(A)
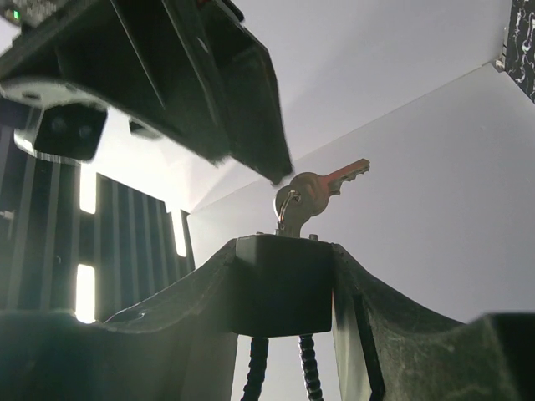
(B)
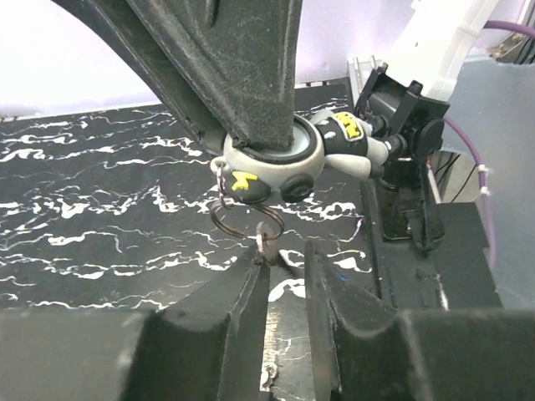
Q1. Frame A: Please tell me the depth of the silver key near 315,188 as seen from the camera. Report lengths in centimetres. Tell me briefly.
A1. That's 13.8 centimeters.

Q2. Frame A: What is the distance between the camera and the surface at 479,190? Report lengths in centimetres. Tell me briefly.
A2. About 78.6 centimeters from the camera.

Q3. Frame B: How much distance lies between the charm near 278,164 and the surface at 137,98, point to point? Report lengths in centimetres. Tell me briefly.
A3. They're about 70.3 centimeters apart.

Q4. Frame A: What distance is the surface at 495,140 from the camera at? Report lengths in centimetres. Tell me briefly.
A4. 81.2 centimeters, roughly.

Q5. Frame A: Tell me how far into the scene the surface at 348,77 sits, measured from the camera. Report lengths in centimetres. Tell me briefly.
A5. Somewhere near 83.6 centimeters.

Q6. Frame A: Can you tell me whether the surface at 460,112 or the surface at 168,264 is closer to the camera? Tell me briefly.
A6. The surface at 460,112, I think.

